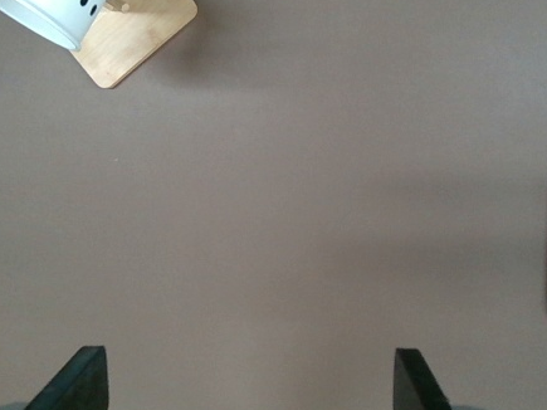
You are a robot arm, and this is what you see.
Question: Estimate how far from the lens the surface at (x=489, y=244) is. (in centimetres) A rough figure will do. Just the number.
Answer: 63

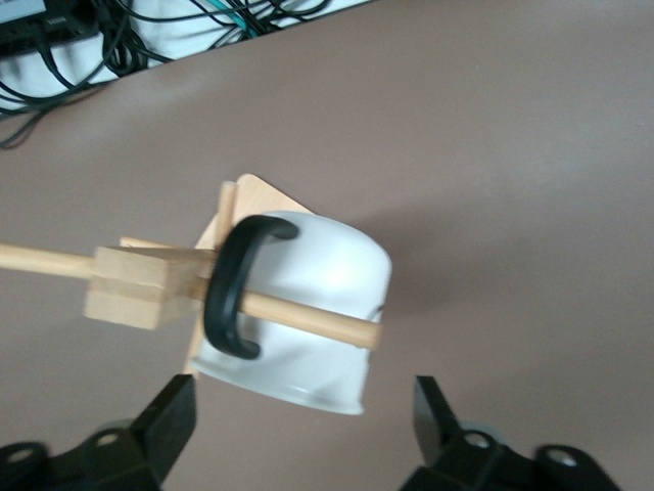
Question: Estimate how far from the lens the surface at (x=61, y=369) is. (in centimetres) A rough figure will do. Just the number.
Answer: 47

